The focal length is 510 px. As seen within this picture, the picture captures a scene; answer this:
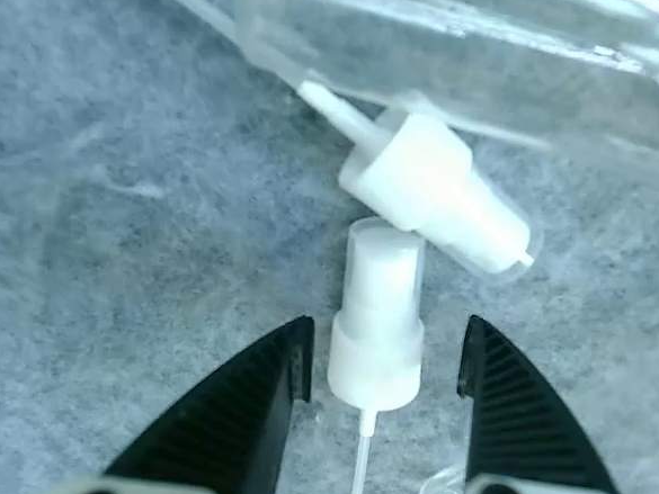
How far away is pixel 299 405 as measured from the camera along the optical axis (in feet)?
0.477

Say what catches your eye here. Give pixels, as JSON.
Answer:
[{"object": "clear bottle", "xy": [486, 47]}]

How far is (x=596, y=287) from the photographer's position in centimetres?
12.1

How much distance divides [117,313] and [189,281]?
0.023 m

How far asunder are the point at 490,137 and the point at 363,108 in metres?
0.028

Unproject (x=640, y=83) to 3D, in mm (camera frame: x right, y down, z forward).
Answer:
(63, -33, 101)

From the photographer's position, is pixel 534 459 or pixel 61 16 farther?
pixel 61 16

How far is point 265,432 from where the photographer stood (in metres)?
0.092

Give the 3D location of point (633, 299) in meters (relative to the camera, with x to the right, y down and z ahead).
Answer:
(0.074, 0.013, 0.121)

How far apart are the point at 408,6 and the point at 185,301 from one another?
0.088m

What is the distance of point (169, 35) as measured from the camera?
105mm

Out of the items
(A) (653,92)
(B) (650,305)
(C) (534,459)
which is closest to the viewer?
(C) (534,459)

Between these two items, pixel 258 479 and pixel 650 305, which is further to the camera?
pixel 650 305

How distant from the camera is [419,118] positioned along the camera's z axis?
0.099m

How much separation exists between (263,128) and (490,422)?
0.075 m

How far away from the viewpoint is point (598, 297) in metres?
0.122

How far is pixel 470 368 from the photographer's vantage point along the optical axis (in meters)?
0.110

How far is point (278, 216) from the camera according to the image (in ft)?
0.395
